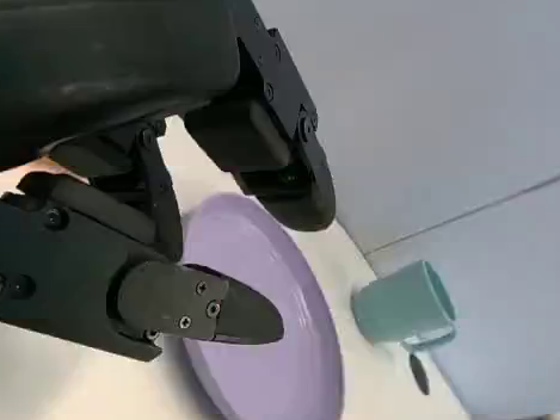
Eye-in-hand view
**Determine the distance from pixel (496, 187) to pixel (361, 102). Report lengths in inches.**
approx. 7.9 in

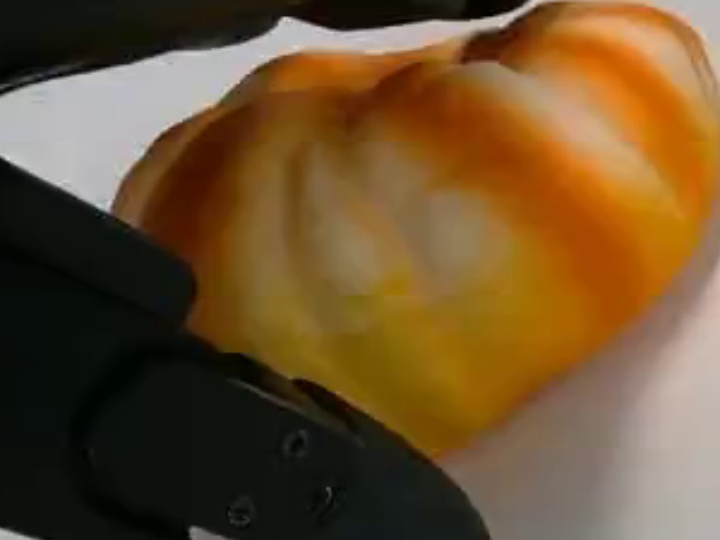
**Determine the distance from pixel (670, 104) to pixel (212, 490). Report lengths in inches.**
approx. 3.6 in

